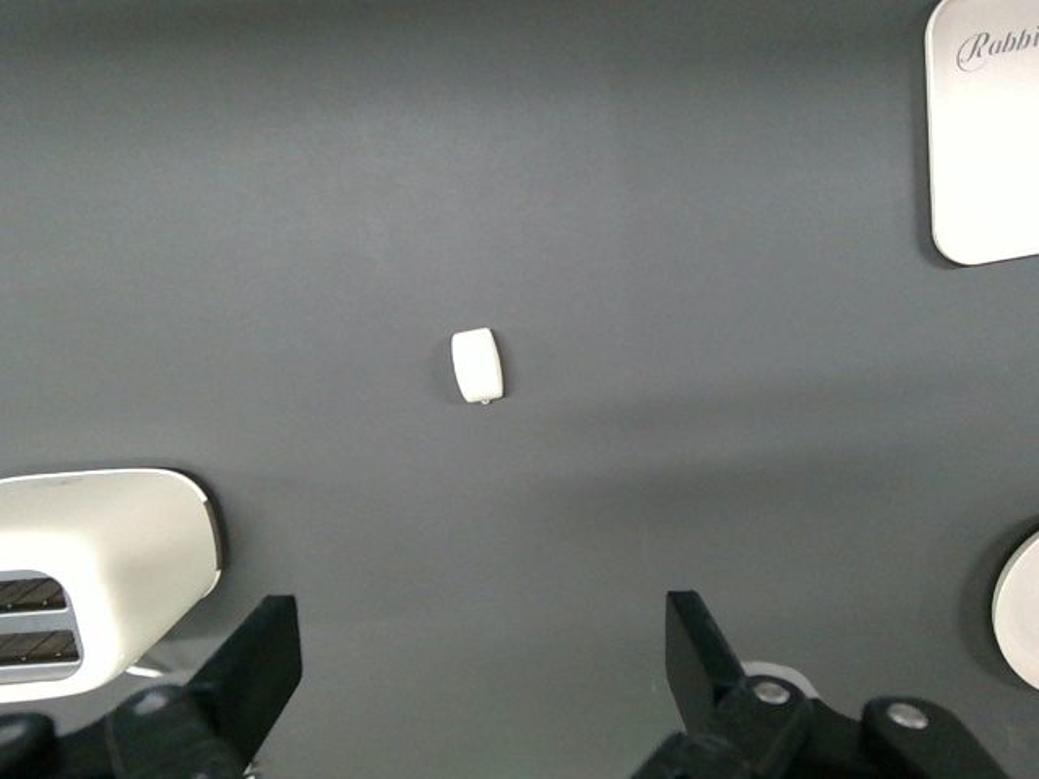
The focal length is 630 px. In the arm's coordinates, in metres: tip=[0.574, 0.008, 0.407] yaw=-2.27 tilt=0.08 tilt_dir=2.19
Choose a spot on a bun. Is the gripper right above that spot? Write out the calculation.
Bun: at (476, 364)
Spot straight below the gripper: (522, 388)
Offset right in the picture ~ -0.039 m
Offset up in the picture ~ 0.026 m
Picture right, in the arm's axes = (cos(yaw), sin(yaw)) = (cos(-2.27), sin(-2.27)) = (-0.644, -0.765)
Picture up, in the arm's axes = (-sin(yaw), cos(yaw)) = (0.765, -0.644)
Move = offset right * picture right + offset up * picture up = -0.039 * (-0.644, -0.765) + 0.026 * (0.765, -0.644) = (0.045, 0.013) m
New position = tip + move = (0.574, 0.008) + (0.045, 0.013) = (0.619, 0.021) m
Length of the move = sqrt(0.045**2 + 0.013**2) = 0.047 m
Lined up (within 0.02 m)? 0.047 >= 0.02, so no
